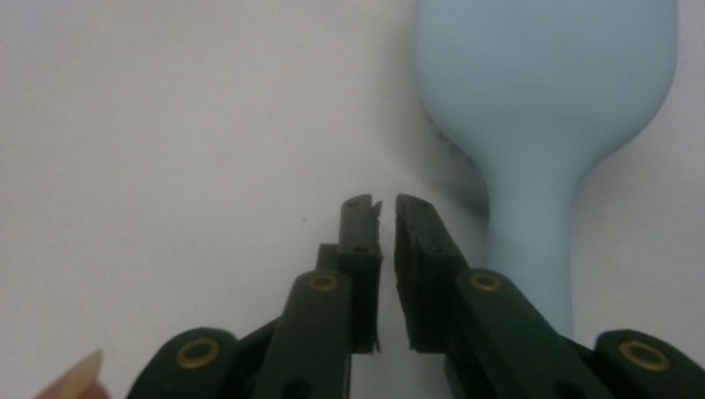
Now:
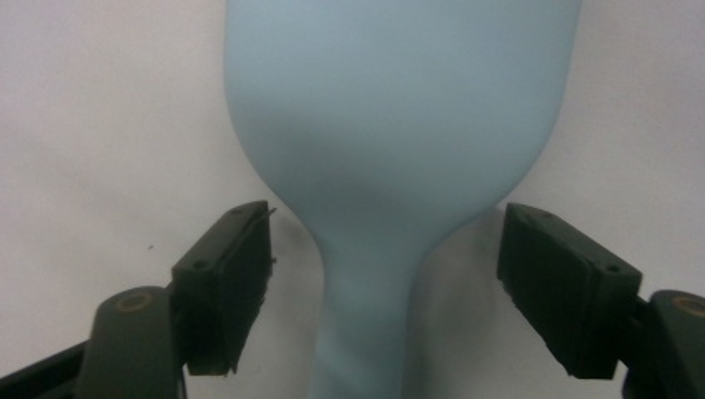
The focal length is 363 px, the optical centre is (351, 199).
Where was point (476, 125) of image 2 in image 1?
[617, 62]
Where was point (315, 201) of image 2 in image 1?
[482, 130]
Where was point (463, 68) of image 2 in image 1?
[601, 22]
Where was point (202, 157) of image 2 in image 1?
[345, 141]
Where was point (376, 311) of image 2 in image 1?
[539, 231]
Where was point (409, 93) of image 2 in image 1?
[561, 39]
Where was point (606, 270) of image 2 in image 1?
on the gripper
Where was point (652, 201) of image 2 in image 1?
out of view
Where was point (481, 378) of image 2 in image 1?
hidden
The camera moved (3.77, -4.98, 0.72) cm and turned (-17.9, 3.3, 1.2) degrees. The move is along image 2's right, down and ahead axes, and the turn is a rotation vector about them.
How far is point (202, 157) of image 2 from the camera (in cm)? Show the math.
In image 1: (345, 141)
Lens distortion: small
With the camera's turn undone = (345, 141) rotated by (17.9, -3.3, -1.2) degrees = (319, 14)
Shift in y = 14 - 157 = -143 px
Pixels from centre = 14 - 199 = -185 px
Depth = (focal length * move down - pixels from centre * move ahead) / shift = (363 * (-4.98) - (-185) * 0.72) / (-143) = (-1807.74 - (-133.2)) / (-143) = -1674.54 / (-143) = 11.7 cm
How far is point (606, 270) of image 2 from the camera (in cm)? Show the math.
In image 1: it moves with the camera, so can't triangulate
Depth ≈ 6.2 cm
